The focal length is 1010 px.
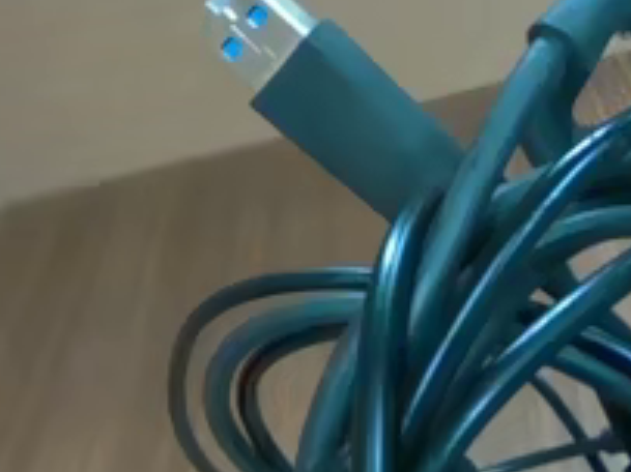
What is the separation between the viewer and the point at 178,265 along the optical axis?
0.823m

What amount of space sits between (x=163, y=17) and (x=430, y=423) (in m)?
0.809

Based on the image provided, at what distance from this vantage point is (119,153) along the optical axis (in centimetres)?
94.6

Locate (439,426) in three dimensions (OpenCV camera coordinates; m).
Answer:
(0.011, 0.017, 0.091)

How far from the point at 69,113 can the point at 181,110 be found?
10.1cm

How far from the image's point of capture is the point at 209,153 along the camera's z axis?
0.942 metres

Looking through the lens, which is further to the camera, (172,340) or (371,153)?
(172,340)

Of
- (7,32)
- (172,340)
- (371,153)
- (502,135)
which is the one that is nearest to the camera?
(502,135)

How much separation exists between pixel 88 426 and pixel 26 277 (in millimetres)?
208

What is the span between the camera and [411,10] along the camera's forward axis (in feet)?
2.781

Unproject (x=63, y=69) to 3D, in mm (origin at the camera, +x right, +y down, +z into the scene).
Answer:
(-219, -147, 896)

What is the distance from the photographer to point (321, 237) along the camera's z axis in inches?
31.27

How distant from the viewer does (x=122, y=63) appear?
0.890 m

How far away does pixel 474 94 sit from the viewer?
2.884 ft

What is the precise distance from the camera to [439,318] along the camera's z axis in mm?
95

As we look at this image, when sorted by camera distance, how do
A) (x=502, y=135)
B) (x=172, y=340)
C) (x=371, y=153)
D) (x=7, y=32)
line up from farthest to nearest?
1. (x=7, y=32)
2. (x=172, y=340)
3. (x=371, y=153)
4. (x=502, y=135)

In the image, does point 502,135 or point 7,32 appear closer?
point 502,135

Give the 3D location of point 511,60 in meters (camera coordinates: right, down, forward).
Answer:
(0.174, -0.155, 0.871)

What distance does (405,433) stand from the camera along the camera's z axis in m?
0.089

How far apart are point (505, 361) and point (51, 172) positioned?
2.977ft

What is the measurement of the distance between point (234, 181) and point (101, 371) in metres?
0.220

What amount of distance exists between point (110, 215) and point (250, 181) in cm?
13.1

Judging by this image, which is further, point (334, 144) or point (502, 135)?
point (334, 144)
